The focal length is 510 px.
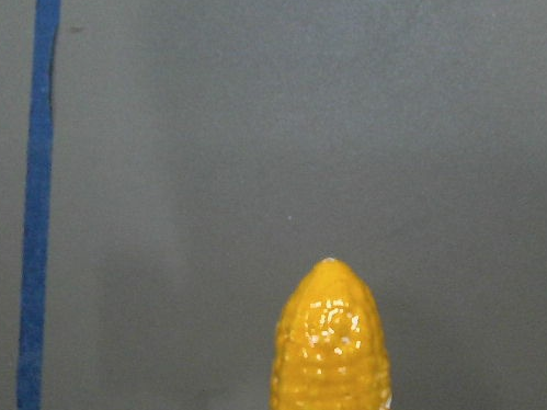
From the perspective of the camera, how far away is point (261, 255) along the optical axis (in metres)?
0.188

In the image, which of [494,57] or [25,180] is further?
[25,180]

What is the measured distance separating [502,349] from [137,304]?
13.5cm

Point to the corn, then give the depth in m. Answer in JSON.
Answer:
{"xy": [330, 390], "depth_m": 0.138}

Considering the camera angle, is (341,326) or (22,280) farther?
(22,280)

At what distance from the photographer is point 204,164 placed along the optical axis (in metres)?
0.191

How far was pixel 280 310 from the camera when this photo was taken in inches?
7.34

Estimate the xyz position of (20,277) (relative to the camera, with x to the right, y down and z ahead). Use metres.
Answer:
(-0.097, 0.028, 0.199)

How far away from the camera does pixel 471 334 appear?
17.8 centimetres

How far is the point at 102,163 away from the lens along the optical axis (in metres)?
0.196

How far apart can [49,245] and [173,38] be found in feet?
0.299

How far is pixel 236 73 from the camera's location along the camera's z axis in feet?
0.624

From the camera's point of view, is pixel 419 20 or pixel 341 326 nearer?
pixel 341 326

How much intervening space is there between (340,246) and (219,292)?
4.8 cm

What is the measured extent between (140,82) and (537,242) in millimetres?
157

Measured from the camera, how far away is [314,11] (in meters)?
0.187

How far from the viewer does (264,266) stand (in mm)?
187

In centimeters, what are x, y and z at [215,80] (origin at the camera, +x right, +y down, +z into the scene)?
(-2.2, -4.6, 19.1)
